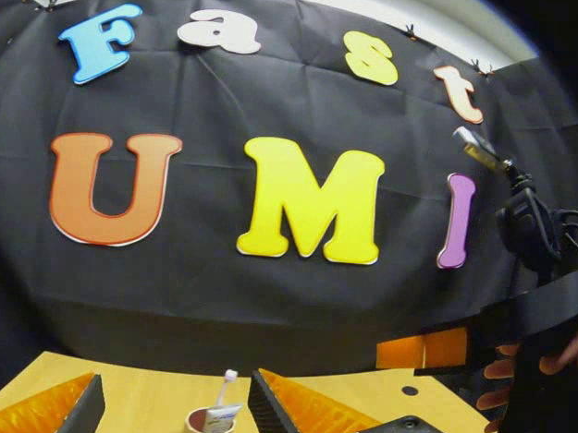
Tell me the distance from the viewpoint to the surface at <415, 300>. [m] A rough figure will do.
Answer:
Relative to the camera, the surface at <415, 300> sits at a depth of 0.79 m.
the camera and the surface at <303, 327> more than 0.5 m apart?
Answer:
yes
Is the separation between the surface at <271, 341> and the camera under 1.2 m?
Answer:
yes
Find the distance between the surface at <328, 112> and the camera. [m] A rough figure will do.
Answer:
From the viewpoint of this photo, the surface at <328, 112> is 0.75 m away.
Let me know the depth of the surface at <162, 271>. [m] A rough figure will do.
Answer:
The distance from the camera to the surface at <162, 271> is 0.60 m.
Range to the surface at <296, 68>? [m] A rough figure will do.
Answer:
Measured from the camera, the surface at <296, 68> is 0.76 m away.
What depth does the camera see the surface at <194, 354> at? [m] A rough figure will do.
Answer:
In camera coordinates, the surface at <194, 354> has a depth of 0.61 m.
